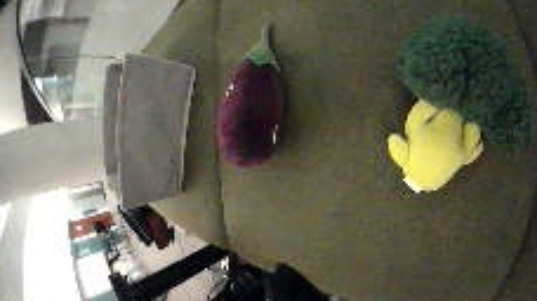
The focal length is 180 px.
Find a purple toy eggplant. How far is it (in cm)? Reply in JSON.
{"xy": [250, 109], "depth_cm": 18.2}
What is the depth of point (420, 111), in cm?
12.8
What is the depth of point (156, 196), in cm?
38.6
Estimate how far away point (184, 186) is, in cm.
46.1
